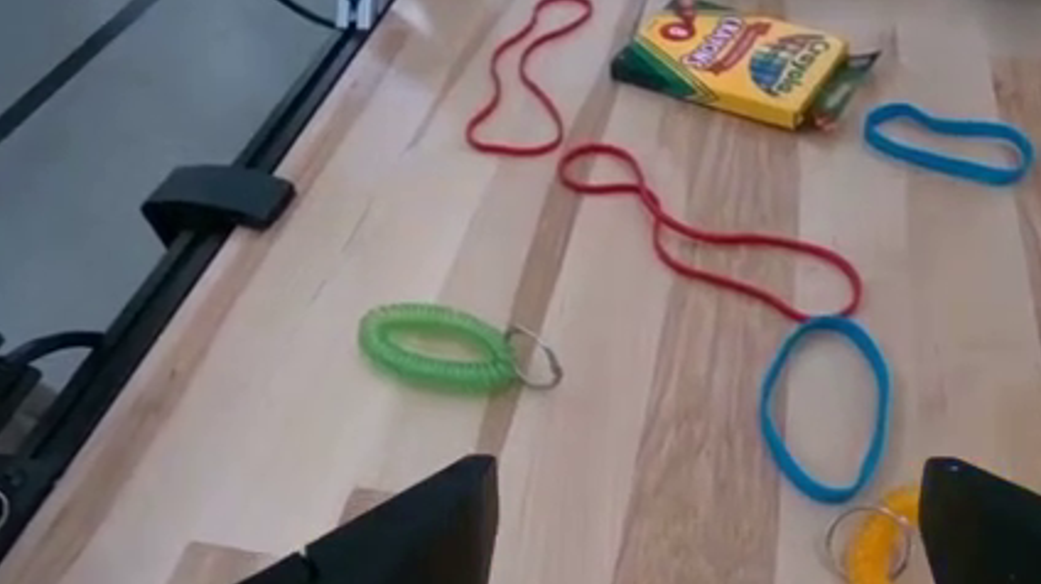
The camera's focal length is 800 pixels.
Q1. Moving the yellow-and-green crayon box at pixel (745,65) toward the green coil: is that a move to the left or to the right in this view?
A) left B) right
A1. A

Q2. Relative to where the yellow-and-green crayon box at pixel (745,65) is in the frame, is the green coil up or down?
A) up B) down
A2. B

